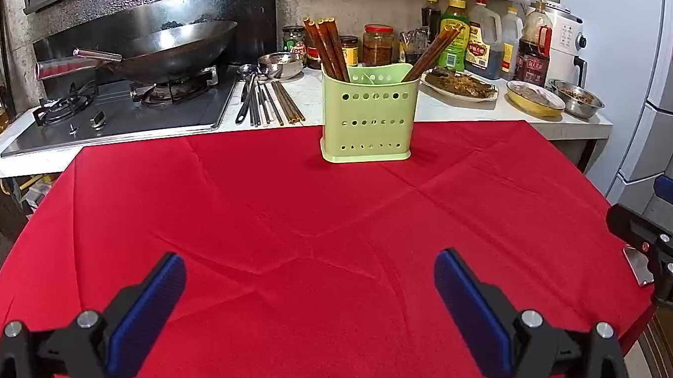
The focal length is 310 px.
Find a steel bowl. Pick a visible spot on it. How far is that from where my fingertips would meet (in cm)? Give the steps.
Where the fingertips would meet: pixel (308, 250), depth ~ 13.1 cm
Steel bowl: pixel (275, 64), depth ~ 76.7 cm
Ahead = object depth - fingertip depth = 76.7 - 13.1 = 63.6 cm
Right of the fingertips ~ -8.8 cm
Down from the fingertips ~ -30.9 cm
Straight-line distance = sqrt(ahead**2 + right**2 + down**2) = sqrt(63.6**2 + (-8.8)**2 + (-30.9)**2) = 71.3 cm
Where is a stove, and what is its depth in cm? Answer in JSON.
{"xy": [116, 112], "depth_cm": 66.2}
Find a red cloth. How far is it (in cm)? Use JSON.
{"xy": [311, 334], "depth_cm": 24.9}
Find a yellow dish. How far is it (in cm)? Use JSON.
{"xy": [527, 96], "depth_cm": 62.6}
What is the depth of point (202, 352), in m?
0.230
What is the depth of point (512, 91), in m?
0.653
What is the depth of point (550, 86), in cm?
72.9
